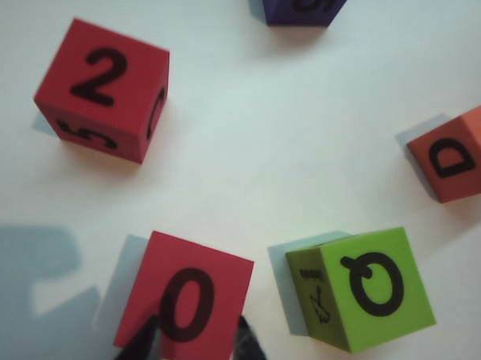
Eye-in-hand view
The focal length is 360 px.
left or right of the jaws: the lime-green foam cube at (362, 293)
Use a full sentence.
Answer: In this image, the lime-green foam cube at (362, 293) sits on the gripper's right.
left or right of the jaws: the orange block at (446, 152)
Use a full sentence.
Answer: In this image, the orange block at (446, 152) sits on the gripper's right.
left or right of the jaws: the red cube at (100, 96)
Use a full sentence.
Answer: In this image, the red cube at (100, 96) sits on the gripper's left.
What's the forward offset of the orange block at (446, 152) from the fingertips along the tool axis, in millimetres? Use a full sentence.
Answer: Ignoring sideways offset, the orange block at (446, 152) is ahead of the fingertips along the approach axis by 156 millimetres.
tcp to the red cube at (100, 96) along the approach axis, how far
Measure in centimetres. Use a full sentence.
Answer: Projected onto the approach axis, the distance from the fingertips to the red cube at (100, 96) comes to 10.9 centimetres.
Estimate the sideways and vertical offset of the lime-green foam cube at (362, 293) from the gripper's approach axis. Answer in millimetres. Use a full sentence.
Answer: The alignment correction needed for the lime-green foam cube at (362, 293) in the tool frame is 72 millimetres to the right and 54 millimetres down.
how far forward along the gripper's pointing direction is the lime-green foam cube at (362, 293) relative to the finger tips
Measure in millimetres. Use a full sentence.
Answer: Moving straight along its axis, the tool tip reaches the level of the lime-green foam cube at (362, 293) after 66 millimetres.
